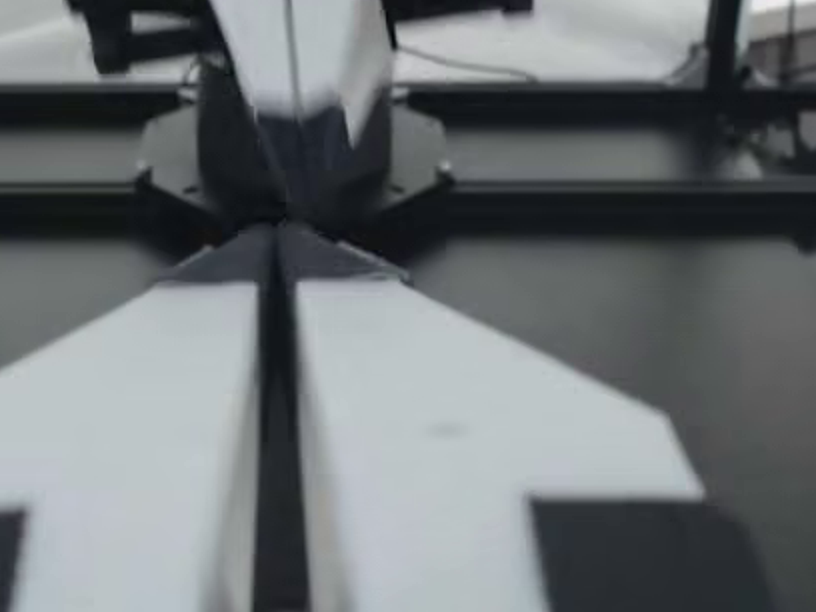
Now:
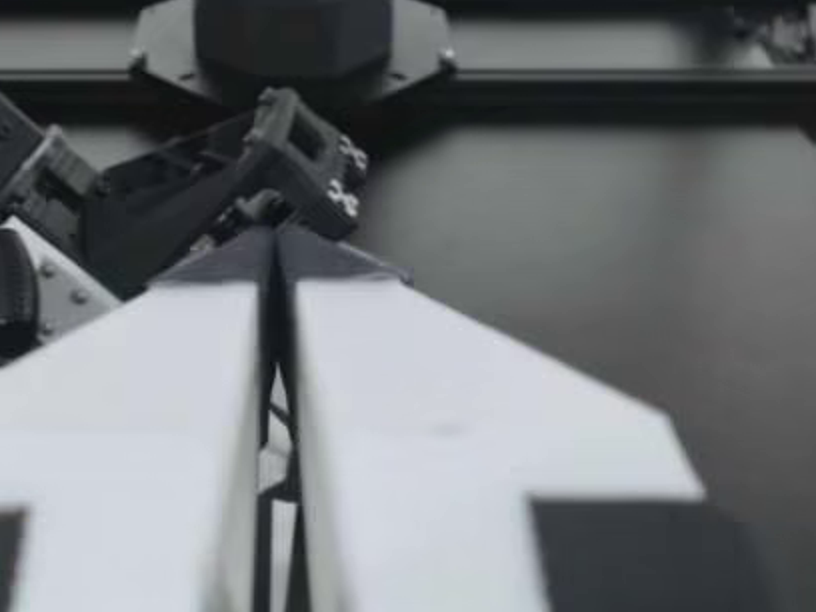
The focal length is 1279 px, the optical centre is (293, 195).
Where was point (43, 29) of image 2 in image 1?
[50, 140]
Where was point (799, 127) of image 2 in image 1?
[788, 237]
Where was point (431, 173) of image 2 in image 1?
[429, 285]
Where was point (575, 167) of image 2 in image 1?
[570, 278]
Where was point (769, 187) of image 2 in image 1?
[760, 298]
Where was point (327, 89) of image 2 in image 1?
[326, 202]
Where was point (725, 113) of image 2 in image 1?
[716, 222]
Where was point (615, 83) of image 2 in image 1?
[608, 194]
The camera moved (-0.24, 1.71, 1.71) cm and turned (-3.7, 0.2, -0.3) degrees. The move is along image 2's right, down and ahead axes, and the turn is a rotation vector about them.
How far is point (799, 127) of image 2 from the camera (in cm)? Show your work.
In image 1: (788, 237)
Lens distortion: small
Without the rotation = (788, 237) rotated by (3.7, -0.2, 0.3) degrees = (783, 157)
Disparity in y = 157 - 127 = 30 px
Pixels from centre = 157 - 195 = -38 px
Depth = (focal length × move down - pixels from centre × move ahead) / disparity = (1279 × 1.71 - (-38) × 1.71) / 30 = (2187.09 - (-64.98)) / 30 = 2252.07 / 30 = 75.1 cm
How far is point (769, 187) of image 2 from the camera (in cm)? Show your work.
In image 1: (760, 298)
Lens distortion: small
Without the rotation = (760, 298) rotated by (3.7, -0.2, 0.3) degrees = (753, 218)
Disparity in y = 218 - 187 = 31 px
Pixels from centre = 218 - 195 = 23 px
Depth = (focal length × move down - pixels from centre × move ahead) / disparity = (1279 × 1.71 - 23 × 1.71) / 31 = (2187.09 - 39.33) / 31 = 2147.76 / 31 = 69.3 cm
